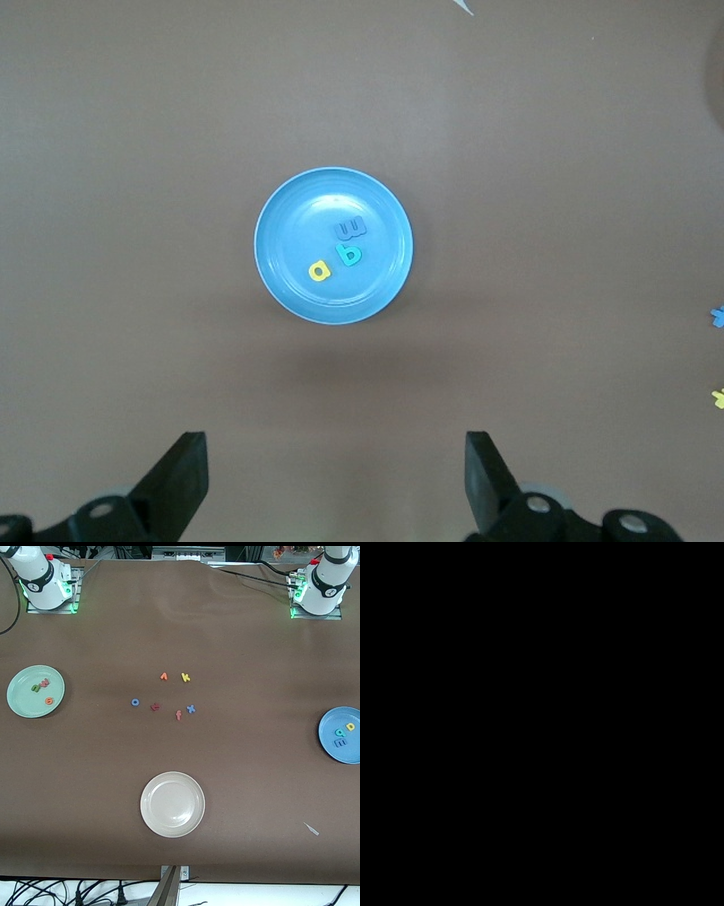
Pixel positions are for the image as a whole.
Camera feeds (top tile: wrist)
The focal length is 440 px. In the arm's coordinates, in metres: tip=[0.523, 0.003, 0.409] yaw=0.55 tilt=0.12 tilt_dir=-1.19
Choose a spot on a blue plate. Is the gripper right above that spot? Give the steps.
Blue plate: at (294, 226)
Spot straight below the gripper: (363, 259)
Offset right in the picture ≈ -0.086 m
Offset up in the picture ≈ 0.045 m
Picture right, in the arm's axes = (cos(yaw), sin(yaw)) = (cos(0.55), sin(0.55)) = (0.853, 0.523)
Picture up, in the arm's axes = (-sin(yaw), cos(yaw)) = (-0.523, 0.853)
Move = offset right * picture right + offset up * picture up = -0.086 * (0.853, 0.523) + 0.045 * (-0.523, 0.853) = (-0.097, -0.007) m
New position = tip + move = (0.523, 0.003) + (-0.097, -0.007) = (0.426, -0.004) m
Distance to move = sqrt((-0.097)^2 + (-0.007)^2) = 0.097 m
Lined up (within 0.02 m)? 0.097 >= 0.02, so no
